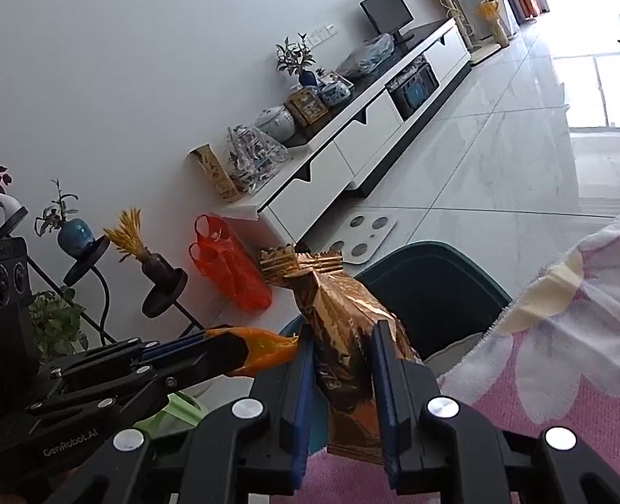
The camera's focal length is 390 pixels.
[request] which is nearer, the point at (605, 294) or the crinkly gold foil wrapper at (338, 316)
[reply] the crinkly gold foil wrapper at (338, 316)
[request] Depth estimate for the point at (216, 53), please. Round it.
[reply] 1.7m
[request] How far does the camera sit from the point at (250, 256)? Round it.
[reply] 1.7m
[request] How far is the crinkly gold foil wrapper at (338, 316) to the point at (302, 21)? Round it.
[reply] 2.3m
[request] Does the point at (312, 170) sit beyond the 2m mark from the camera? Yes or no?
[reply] no
